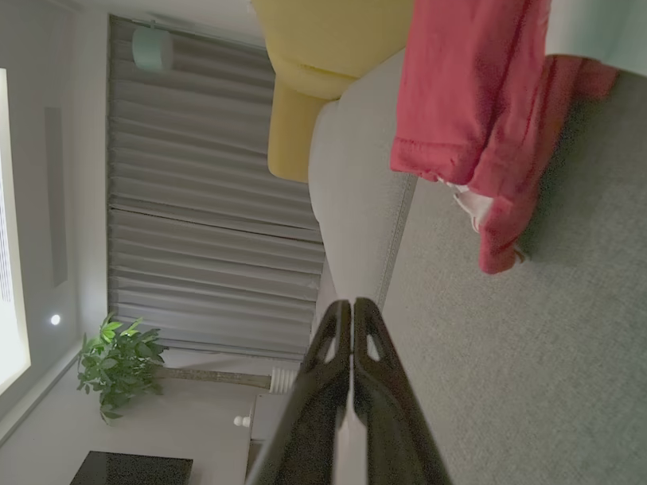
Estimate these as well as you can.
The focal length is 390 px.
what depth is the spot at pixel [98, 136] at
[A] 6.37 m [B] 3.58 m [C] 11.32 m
[B] 3.58 m
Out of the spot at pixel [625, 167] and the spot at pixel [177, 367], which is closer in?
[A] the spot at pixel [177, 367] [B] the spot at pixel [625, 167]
[B] the spot at pixel [625, 167]
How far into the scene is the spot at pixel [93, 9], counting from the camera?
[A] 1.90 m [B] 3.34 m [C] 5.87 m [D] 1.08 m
[B] 3.34 m
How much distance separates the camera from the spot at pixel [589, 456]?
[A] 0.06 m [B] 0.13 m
[B] 0.13 m
